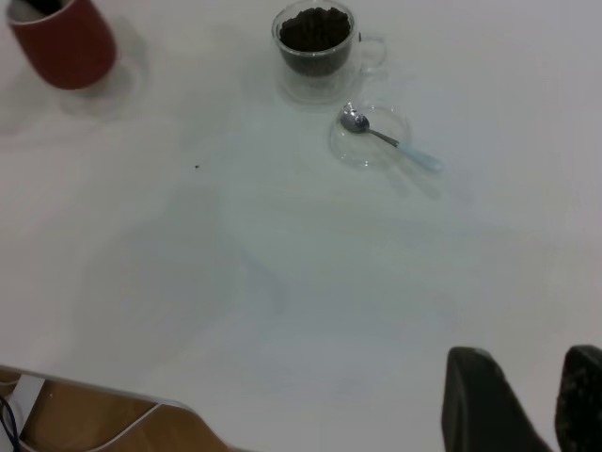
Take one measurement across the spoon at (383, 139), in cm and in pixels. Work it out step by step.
True span ≈ 11.6 cm
Edge pixels: (342, 112), (433, 172)
Apparent span = √((433 - 342)² + (172 - 112)²) = 109 px
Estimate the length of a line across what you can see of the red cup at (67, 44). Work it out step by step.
True span ≈ 9.4 cm
Edge pixels: (20, 44), (115, 44)
Apparent span = 115 - 20 = 95 px
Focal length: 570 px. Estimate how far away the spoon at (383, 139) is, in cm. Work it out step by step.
Depth = focal length · true span / apparent span = 570 · 11.6 / 109 = 60.7 cm
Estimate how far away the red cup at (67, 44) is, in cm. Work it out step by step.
Depth = focal length · true span / apparent span = 570 · 9.4 / 95 = 56.4 cm
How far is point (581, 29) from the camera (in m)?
0.645
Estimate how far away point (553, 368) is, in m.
0.452
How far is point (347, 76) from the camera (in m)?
0.637
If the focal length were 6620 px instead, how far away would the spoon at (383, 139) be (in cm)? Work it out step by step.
Depth = focal length · true span / apparent span = 6620 · 11.6 / 109 = 704.5 cm
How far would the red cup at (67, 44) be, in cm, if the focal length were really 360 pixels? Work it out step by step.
Depth = focal length · true span / apparent span = 360 · 9.4 / 95 = 35.6 cm
